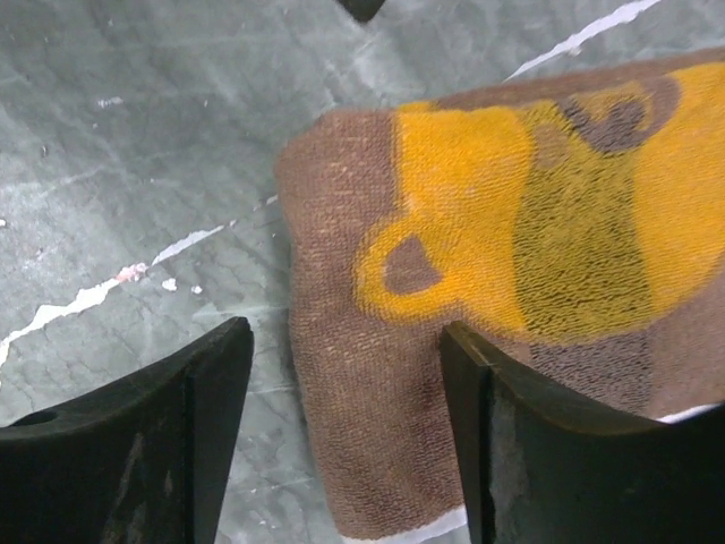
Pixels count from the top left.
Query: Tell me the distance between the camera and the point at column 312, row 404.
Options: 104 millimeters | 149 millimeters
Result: 149 millimeters
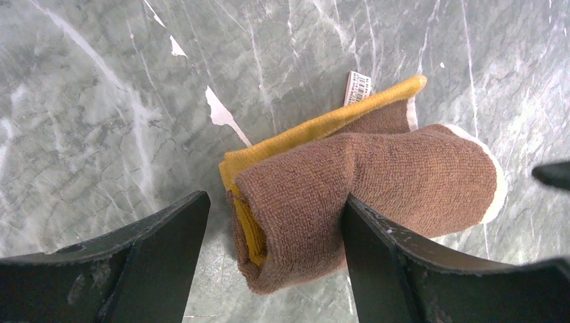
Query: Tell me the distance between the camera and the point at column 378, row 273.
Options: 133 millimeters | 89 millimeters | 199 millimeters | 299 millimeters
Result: 89 millimeters
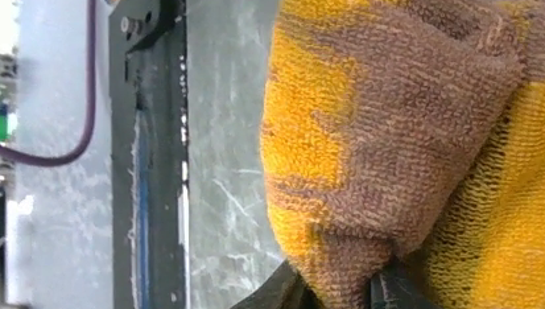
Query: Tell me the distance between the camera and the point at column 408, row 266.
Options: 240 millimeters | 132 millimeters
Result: 132 millimeters
